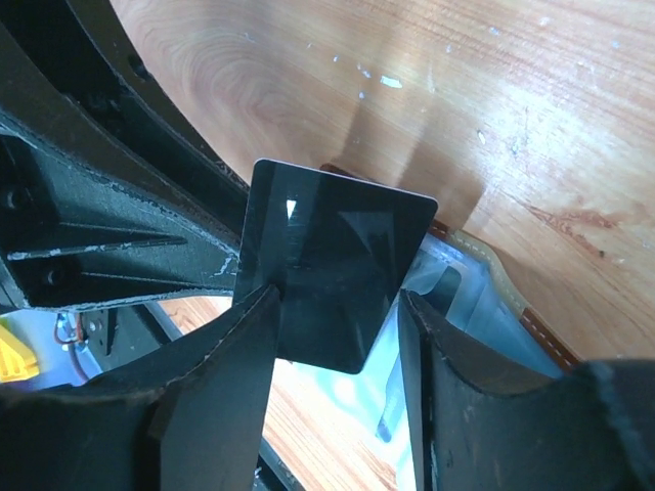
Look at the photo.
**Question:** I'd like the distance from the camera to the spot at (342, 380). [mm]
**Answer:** Around 183mm.

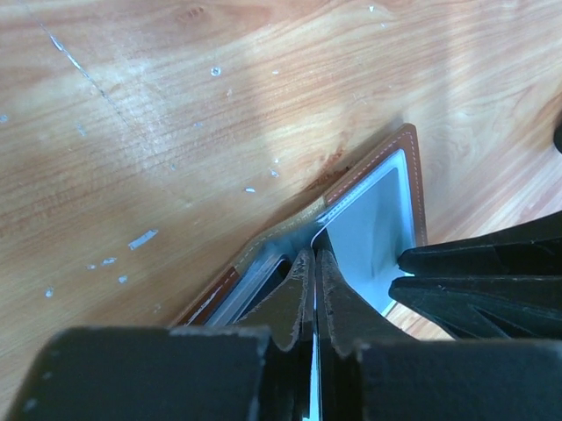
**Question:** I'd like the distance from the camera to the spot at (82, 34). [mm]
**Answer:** Around 93mm.

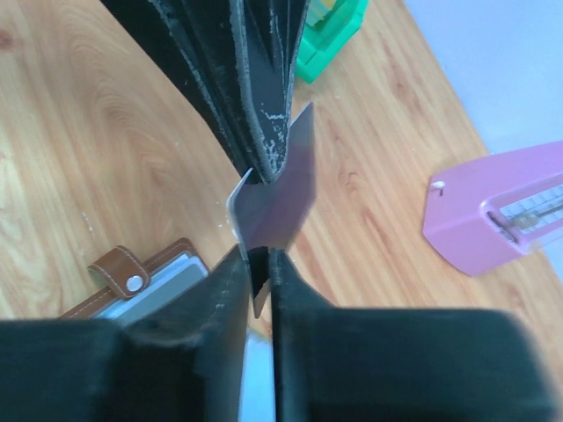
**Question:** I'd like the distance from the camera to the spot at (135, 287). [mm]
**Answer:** Around 216mm.

